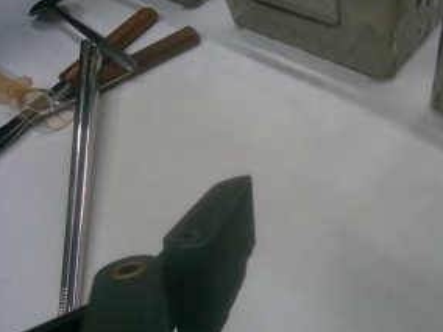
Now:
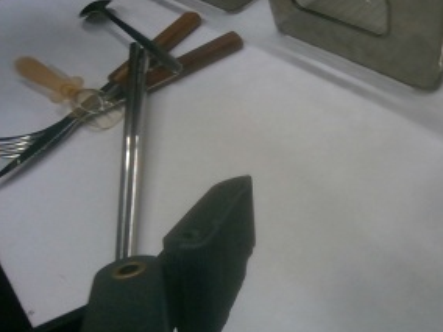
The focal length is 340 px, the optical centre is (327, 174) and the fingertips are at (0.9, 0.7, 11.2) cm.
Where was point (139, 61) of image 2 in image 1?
[91, 59]
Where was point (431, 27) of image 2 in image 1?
[379, 15]
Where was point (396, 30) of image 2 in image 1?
[347, 20]
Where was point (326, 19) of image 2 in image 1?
[281, 11]
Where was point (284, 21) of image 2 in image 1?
[241, 14]
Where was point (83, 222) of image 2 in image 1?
[30, 226]
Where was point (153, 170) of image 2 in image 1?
[104, 170]
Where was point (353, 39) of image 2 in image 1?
[308, 30]
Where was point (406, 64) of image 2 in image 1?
[360, 54]
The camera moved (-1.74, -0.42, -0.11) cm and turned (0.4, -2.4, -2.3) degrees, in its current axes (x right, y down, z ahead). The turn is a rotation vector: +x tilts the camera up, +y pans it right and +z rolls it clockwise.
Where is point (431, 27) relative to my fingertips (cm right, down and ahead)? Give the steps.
Match in image 1: (379, 15)
Lens distortion: small
Corrected for the turn = (379, 15) rotated by (-0.4, 2.4, 2.3) degrees = (400, 19)
Parallax in x = 400 - 431 = -31 px
Pixels from centre = 400 - 327 = 73 px
Depth = (focal length × move right - pixels from centre × move ahead) / parallax = (340 × (-1.74) - 73 × (-0.11)) / (-31) = (-591.6 - (-8.03)) / (-31) = -583.57 / (-31) = 18.8 cm
Right of the camera = (x - centre x) × depth / focal length = (431 - 327) × 18.8 / 340 = 5.8 cm
Down from the camera = (y - centre y) × depth / focal length = (27 - 174) × 18.8 / 340 = -8.1 cm
Offset = (right, down, depth) - fingertips = (5.8, -8.1, 18.8) - (0.9, 0.7, 11.2) = (4.9, -8.8, 7.6) cm
If I closed now, would that point be between the fingertips? no
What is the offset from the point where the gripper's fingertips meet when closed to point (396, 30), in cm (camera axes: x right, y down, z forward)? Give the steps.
Match in image 1: (347, 20)
Lens distortion: small
Corrected for the turn = (347, 20) rotated by (-0.4, 2.4, 2.3) degrees = (367, 23)
Parallax in x = 367 - 396 = -29 px
Pixels from centre = 367 - 327 = 40 px
Depth = (focal length × move right - pixels from centre × move ahead) / parallax = (340 × (-1.74) - 40 × (-0.11)) / (-29) = (-591.6 - (-4.4)) / (-29) = -587.2 / (-29) = 20.2 cm
Right of the camera = (x - centre x) × depth / focal length = (396 - 327) × 20.2 / 340 = 4.1 cm
Down from the camera = (y - centre y) × depth / focal length = (30 - 174) × 20.2 / 340 = -8.6 cm
Offset = (right, down, depth) - fingertips = (4.1, -8.6, 20.2) - (0.9, 0.7, 11.2) = (3.2, -9.3, 9.0) cm
If I closed now, would that point be between the fingertips? no
